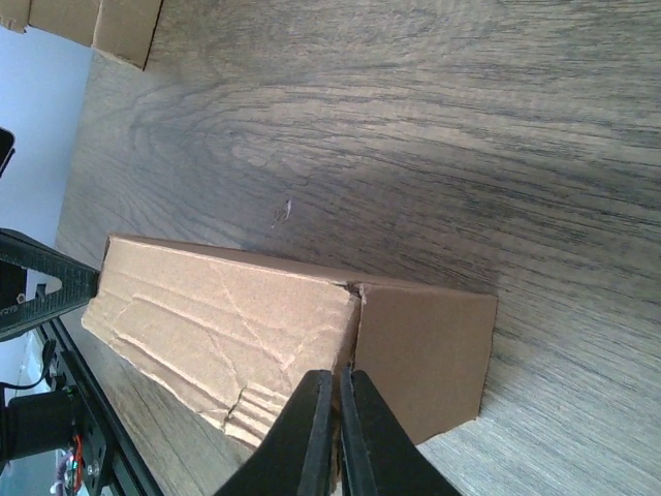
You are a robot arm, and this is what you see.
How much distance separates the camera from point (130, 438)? Roughly 39.0 cm from the viewpoint.
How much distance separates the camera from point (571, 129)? Roughly 15.2 cm from the viewpoint.
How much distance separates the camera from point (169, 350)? Roughly 14.7 cm from the viewpoint.
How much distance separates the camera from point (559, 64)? Roughly 15.7 cm from the viewpoint.
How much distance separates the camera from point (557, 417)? Roughly 14.7 cm from the viewpoint.
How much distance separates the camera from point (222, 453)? Roughly 28.4 cm from the viewpoint.
